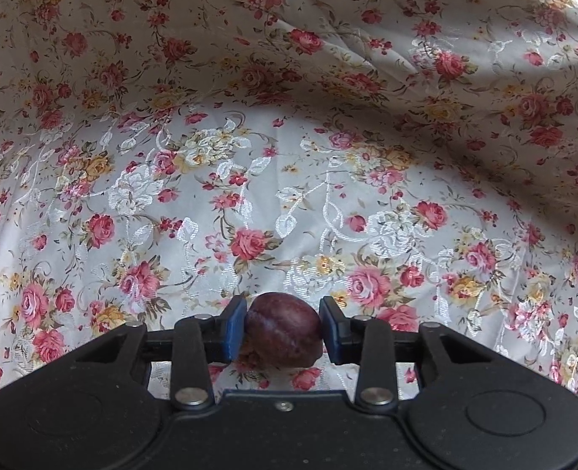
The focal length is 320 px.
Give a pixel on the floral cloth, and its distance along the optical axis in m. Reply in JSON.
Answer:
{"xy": [282, 190], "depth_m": 0.216}

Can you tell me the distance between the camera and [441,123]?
0.234 m

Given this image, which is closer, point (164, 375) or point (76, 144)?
point (164, 375)

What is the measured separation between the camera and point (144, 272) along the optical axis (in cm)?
18.0

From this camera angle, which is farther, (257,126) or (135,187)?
(257,126)

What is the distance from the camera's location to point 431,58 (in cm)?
18.3

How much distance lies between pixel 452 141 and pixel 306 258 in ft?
0.566

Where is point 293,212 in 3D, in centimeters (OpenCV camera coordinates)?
(0.3, -1.5, 20.9)

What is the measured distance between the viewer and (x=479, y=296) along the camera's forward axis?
19.4cm

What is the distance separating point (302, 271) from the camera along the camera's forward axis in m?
0.192

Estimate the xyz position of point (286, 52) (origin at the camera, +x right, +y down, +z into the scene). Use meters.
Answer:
(-0.002, -0.139, 0.213)

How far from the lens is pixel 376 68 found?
7.82 inches

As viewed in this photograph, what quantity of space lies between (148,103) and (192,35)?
75mm

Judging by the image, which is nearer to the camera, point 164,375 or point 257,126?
point 164,375

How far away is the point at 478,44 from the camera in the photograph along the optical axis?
168 millimetres

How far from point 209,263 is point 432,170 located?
0.188m

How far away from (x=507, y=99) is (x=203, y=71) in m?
0.258

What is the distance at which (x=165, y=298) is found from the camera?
0.579ft
